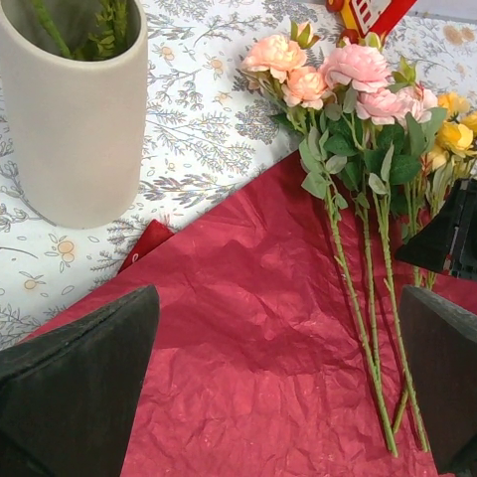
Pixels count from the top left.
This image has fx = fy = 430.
<question>Gripper fingertips to the vase at 74,99, straight line: at most 22 cm? (yes/no)</question>
<answer>yes</answer>
<question>Need to move the gripper away from the thin stem at 45,19 — which way sideways should it go?</question>
<answer>right</answer>
<question>Vertically in the frame, which direction is the vase at 74,99 from the thin stem at 45,19: down or up?</question>
<answer>down</answer>
